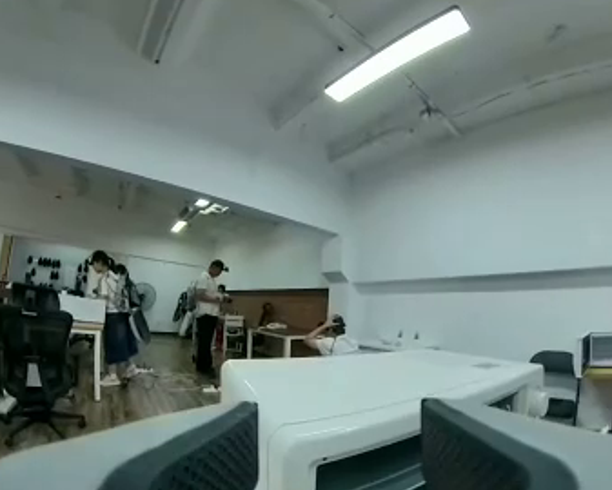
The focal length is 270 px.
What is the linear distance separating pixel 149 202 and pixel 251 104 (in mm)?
3054

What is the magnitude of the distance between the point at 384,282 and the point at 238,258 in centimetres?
336.8

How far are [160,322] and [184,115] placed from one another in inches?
153.64

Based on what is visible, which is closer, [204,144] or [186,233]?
[204,144]

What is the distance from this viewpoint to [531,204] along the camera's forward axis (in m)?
1.982

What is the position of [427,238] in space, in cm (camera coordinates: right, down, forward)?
(134.4, -8.7, 284.6)

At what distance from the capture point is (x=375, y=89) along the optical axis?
2.629m

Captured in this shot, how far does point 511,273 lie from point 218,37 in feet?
11.474

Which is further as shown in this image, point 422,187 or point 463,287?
point 422,187

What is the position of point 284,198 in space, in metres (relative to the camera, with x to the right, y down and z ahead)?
(-0.263, -0.553, 3.274)

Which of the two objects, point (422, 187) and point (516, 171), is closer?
point (516, 171)

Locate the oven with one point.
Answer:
(365, 469)

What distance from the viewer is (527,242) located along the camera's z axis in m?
1.971

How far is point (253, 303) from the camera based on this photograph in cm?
558.6

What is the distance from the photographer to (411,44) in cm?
153.3

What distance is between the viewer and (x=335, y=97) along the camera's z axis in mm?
2164

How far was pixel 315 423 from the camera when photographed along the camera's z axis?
16.9cm

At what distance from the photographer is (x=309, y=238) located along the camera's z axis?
186.57 inches
